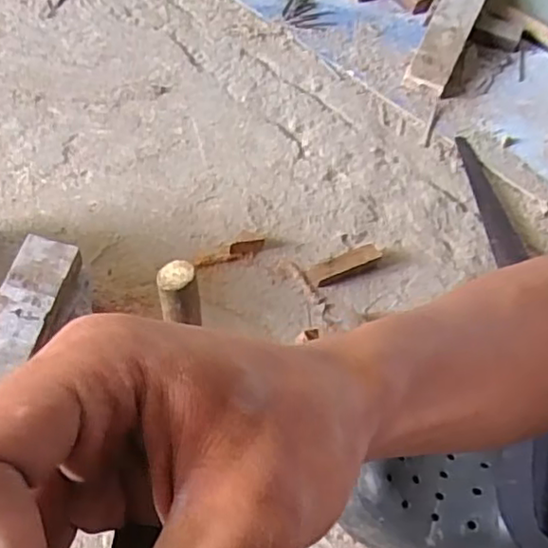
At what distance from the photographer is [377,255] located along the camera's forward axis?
729 millimetres

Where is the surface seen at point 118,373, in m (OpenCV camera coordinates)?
(-0.034, 0.022, 0.135)

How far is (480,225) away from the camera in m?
0.796

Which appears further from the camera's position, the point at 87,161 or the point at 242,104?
the point at 242,104

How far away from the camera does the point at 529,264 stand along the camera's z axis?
34.7cm

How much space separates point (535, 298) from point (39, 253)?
1.369 feet

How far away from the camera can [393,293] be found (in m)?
0.724

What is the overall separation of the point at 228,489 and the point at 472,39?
2.917 feet

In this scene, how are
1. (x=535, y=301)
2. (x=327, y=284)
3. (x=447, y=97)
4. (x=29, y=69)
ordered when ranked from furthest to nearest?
1. (x=447, y=97)
2. (x=29, y=69)
3. (x=327, y=284)
4. (x=535, y=301)

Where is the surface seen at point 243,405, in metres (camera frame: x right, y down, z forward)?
(-0.007, 0.030, 0.144)

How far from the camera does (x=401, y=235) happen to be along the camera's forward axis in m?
0.766

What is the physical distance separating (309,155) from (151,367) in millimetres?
693

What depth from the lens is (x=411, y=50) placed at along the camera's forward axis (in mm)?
919

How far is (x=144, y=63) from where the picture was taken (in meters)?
0.836

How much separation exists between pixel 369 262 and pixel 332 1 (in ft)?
1.441

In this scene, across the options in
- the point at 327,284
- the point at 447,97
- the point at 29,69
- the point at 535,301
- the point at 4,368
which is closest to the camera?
the point at 535,301

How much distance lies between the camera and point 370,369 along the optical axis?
191 millimetres

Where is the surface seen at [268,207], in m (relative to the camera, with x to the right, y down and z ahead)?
(-0.009, -0.075, 0.748)

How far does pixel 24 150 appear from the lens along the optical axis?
0.739 meters

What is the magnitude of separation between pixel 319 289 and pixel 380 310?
0.228ft

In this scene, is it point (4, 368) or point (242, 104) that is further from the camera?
point (242, 104)

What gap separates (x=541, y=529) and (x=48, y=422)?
0.457m

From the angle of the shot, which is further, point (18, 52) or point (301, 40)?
point (301, 40)
